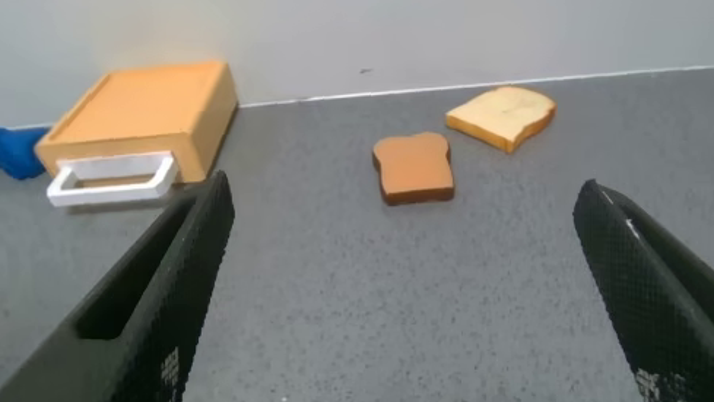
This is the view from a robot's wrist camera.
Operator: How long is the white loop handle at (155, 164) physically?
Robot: Approx. 6.0 in.
